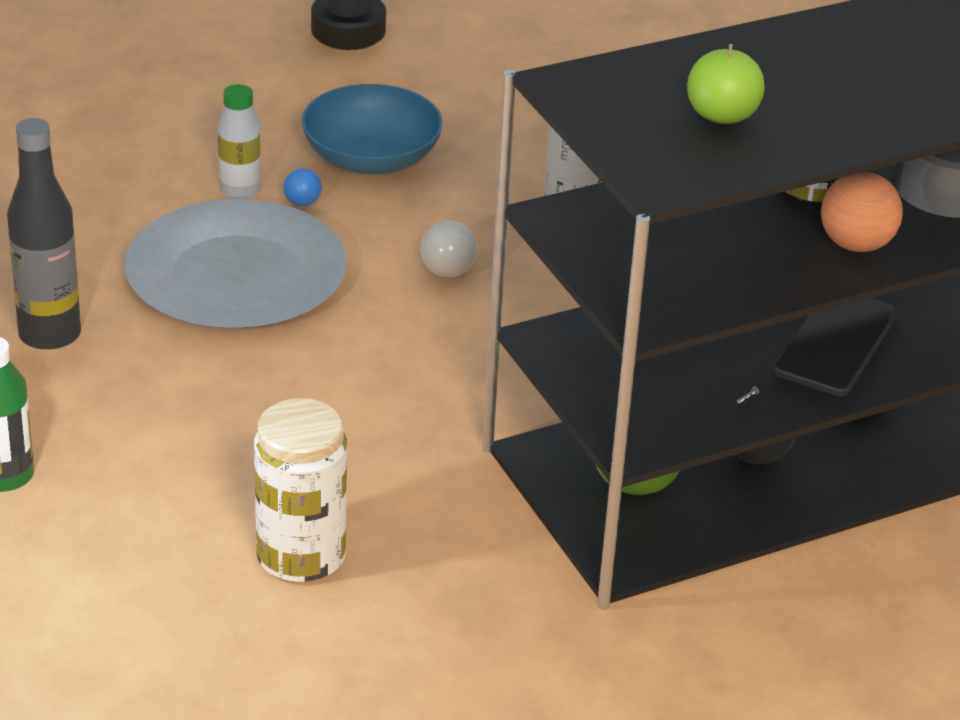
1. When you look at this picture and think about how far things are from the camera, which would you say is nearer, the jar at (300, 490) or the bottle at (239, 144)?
The jar.
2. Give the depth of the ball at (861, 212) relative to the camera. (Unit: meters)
About 1.95 m.
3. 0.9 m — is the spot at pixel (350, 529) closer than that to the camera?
No.
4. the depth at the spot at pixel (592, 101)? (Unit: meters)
About 1.92 m.
